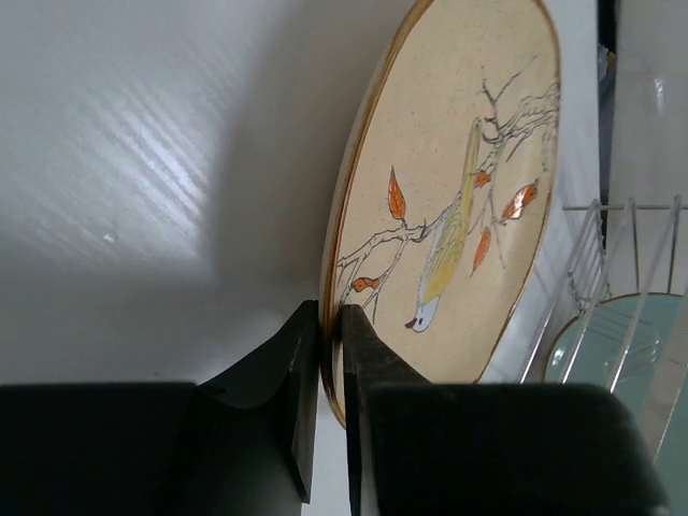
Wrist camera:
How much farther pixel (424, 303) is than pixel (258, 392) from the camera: 5.0 inches.
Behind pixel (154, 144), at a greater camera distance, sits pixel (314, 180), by 1.7 inches.
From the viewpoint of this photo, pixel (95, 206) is 4.0 inches away.
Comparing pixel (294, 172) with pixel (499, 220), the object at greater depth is pixel (499, 220).
